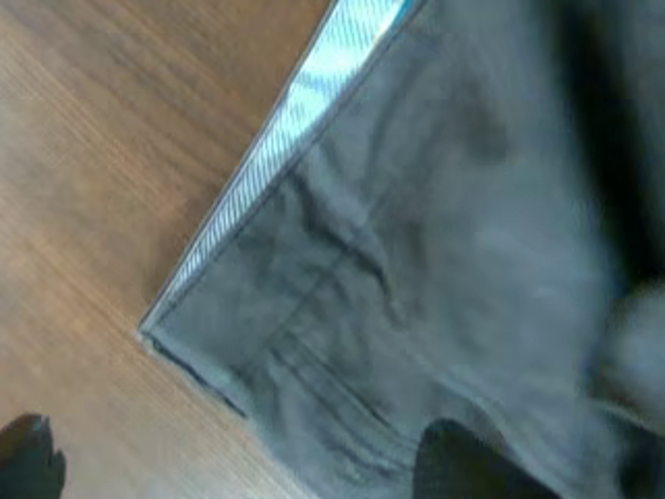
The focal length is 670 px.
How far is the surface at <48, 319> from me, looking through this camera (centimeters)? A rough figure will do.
~25 cm

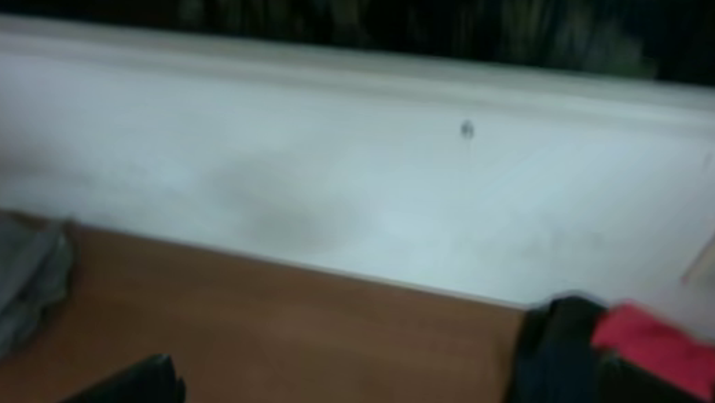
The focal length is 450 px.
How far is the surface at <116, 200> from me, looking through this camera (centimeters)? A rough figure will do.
~84 cm

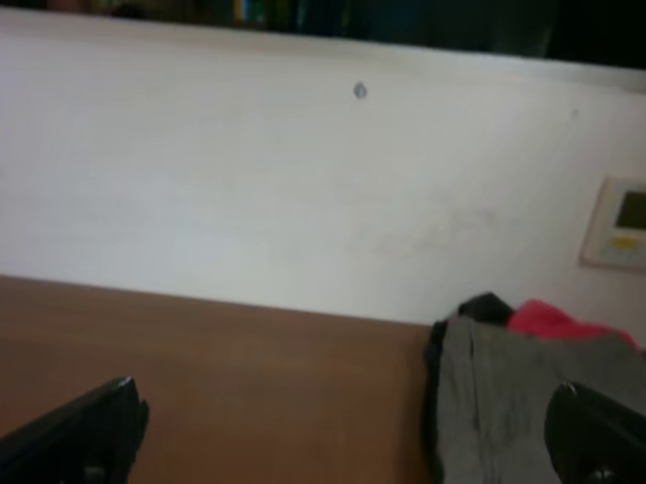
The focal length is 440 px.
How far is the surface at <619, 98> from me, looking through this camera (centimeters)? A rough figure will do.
~53 cm

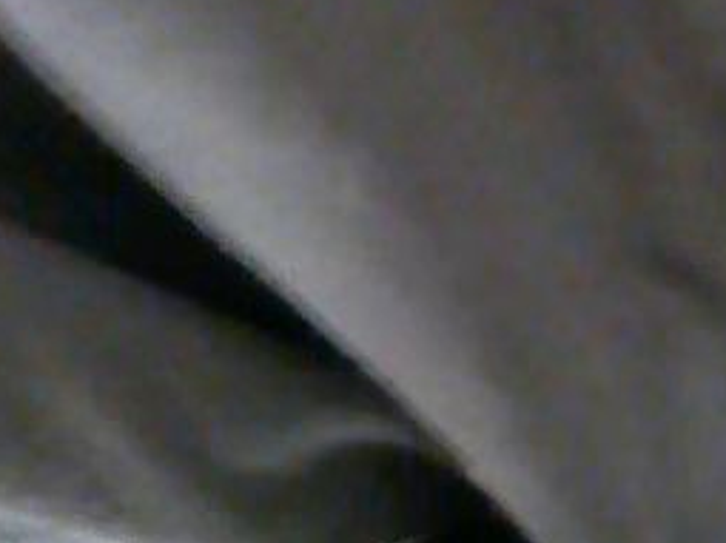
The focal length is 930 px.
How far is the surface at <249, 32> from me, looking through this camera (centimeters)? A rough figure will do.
~8 cm

